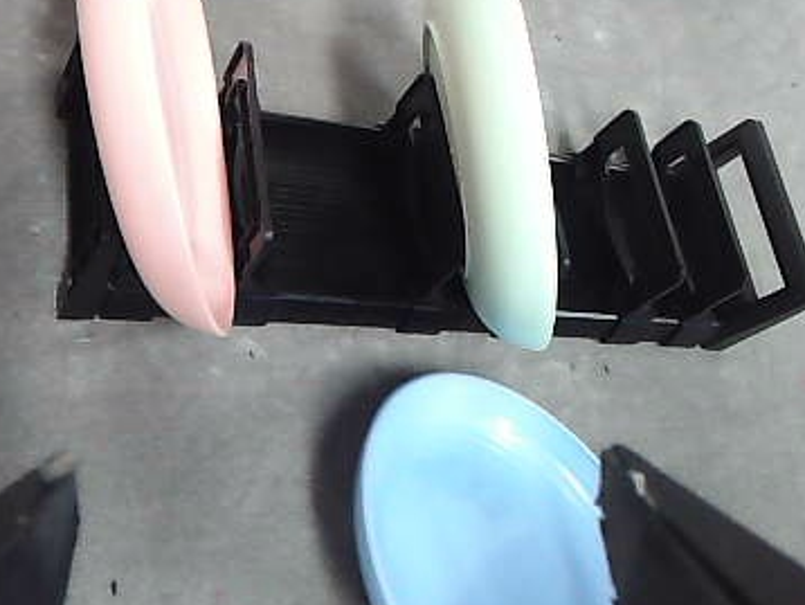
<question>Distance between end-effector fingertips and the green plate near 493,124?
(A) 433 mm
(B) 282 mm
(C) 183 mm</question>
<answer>(B)</answer>
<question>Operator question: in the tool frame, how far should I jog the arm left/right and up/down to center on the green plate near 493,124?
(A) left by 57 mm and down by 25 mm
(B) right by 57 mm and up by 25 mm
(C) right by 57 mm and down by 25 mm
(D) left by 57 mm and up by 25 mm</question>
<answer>(C)</answer>
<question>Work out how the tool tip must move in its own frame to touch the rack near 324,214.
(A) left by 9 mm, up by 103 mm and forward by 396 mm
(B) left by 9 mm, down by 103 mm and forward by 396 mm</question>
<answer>(B)</answer>
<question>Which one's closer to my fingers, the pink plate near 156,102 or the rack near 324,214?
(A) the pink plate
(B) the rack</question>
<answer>(A)</answer>
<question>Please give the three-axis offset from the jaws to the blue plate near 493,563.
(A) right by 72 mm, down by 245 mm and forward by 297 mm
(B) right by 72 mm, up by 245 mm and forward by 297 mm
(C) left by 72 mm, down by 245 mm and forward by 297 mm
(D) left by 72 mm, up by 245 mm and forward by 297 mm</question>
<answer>(A)</answer>
